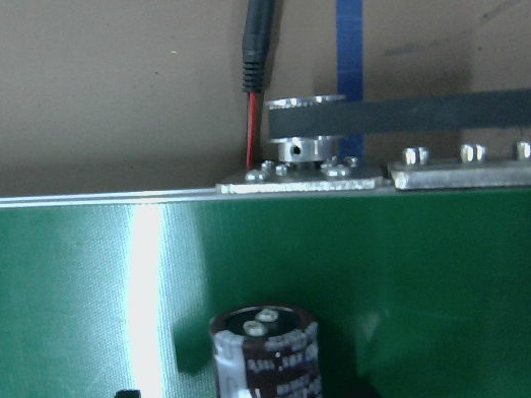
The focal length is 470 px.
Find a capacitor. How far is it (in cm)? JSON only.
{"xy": [265, 349], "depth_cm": 12.6}
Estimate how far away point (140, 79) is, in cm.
21.3
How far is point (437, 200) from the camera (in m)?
0.132
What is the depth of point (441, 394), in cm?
14.4
